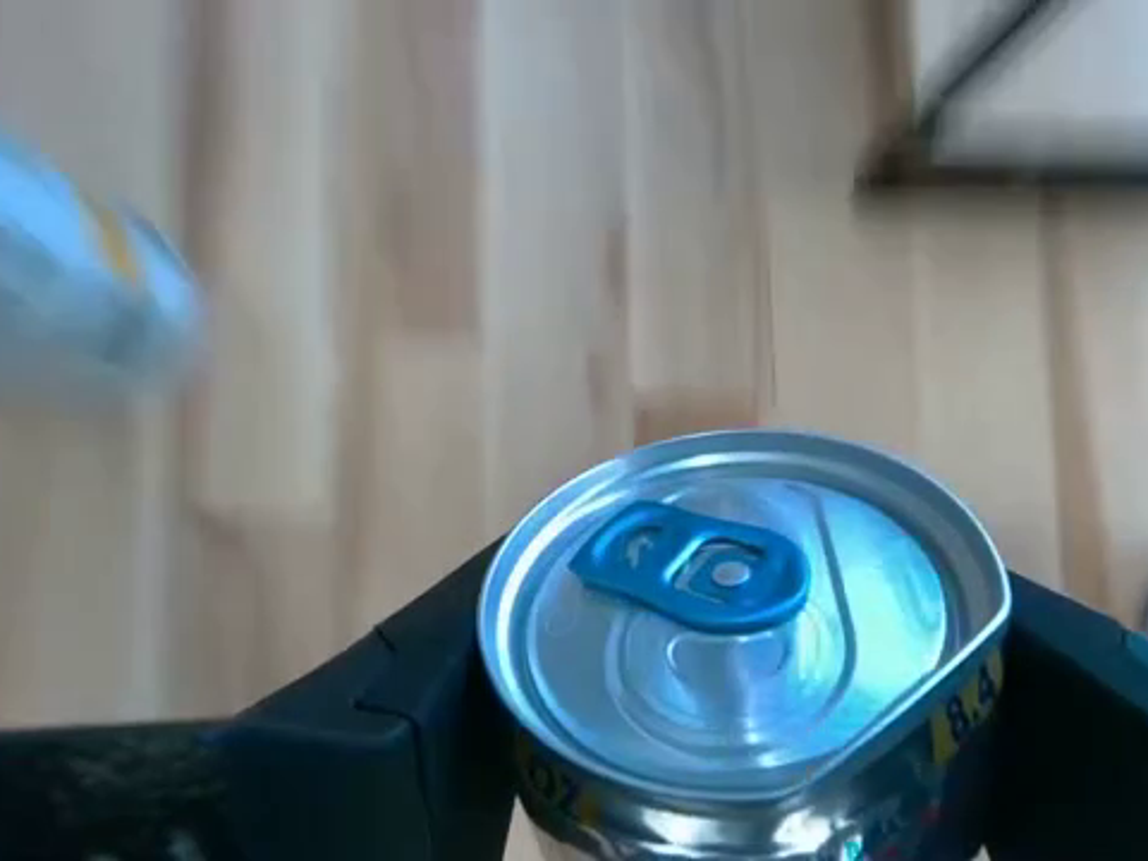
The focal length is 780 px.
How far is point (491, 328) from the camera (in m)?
0.236
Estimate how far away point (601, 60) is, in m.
0.250
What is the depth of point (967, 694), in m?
0.069
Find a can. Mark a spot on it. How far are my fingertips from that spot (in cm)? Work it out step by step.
Where the fingertips would meet: at (742, 564), depth ≈ 10.9 cm
Can: at (745, 601), depth ≈ 7.4 cm
Ahead = object depth − fingertip depth = 7.4 − 10.9 = -3.5 cm
Right of the fingertips ≈ -0.3 cm
Down from the fingertips ≈ -0.2 cm
Distance = √(ahead² + right² + down²) = √((-3.5)² + (-0.3)² + (-0.2)²) = 3.5 cm
